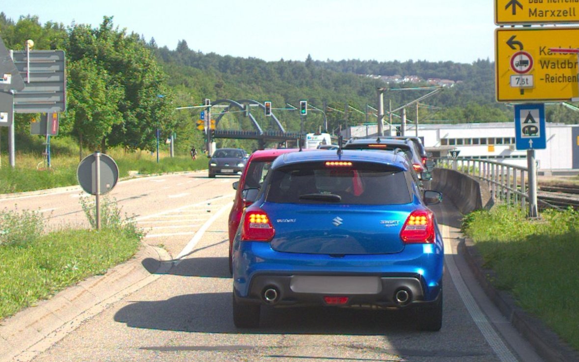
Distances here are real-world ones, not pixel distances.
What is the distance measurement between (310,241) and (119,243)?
23.1 feet

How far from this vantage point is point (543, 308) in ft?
46.2

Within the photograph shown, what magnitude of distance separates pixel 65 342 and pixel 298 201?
7.35 feet

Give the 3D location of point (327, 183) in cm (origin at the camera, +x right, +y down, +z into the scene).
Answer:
(33, 2, 1475)

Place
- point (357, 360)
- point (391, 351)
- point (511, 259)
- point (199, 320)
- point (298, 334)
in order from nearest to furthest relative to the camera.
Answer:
point (357, 360), point (391, 351), point (298, 334), point (199, 320), point (511, 259)

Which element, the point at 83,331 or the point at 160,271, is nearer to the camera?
the point at 83,331

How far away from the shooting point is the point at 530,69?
27.3 metres

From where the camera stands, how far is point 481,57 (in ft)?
89.8

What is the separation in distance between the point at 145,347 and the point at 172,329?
1.13 metres

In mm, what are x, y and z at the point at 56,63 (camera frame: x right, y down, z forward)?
(-9502, -4760, 68823)

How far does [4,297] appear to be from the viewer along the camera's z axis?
13.8 metres

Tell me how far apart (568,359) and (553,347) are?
0.82 metres

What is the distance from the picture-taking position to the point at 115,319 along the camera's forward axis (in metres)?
14.1

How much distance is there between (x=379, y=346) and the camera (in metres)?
12.7

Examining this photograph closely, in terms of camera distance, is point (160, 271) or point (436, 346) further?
point (160, 271)

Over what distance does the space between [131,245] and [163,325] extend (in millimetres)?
6639

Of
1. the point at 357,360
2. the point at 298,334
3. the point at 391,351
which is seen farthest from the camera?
the point at 298,334

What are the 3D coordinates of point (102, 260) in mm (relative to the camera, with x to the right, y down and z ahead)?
(-1978, 831, 17816)

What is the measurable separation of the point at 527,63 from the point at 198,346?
15778mm

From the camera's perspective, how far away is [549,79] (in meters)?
27.3

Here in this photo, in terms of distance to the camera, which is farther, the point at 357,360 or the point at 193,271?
the point at 193,271

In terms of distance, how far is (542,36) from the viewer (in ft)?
89.4

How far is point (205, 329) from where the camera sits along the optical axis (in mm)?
13575
